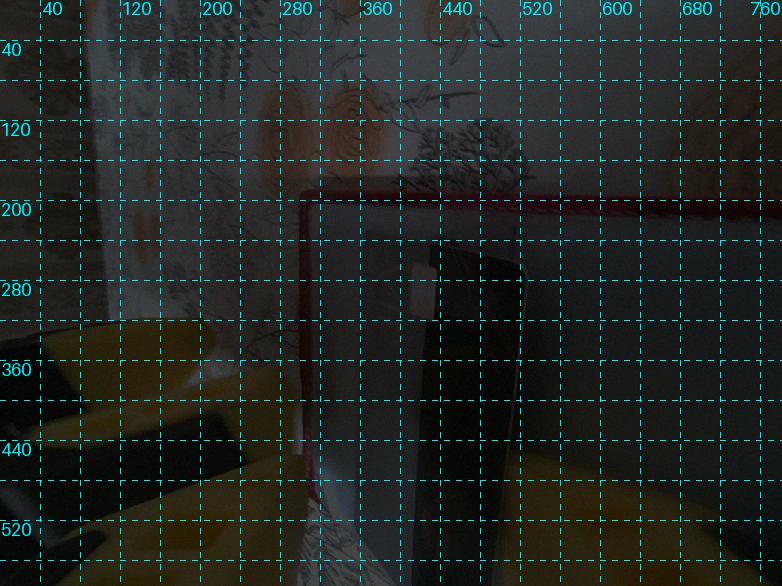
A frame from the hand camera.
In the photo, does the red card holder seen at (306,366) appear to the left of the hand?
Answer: Yes.
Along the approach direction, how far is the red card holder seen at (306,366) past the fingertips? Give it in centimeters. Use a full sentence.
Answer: The approach depth from the fingertips to the red card holder seen at (306,366) is about 6.9 cm.
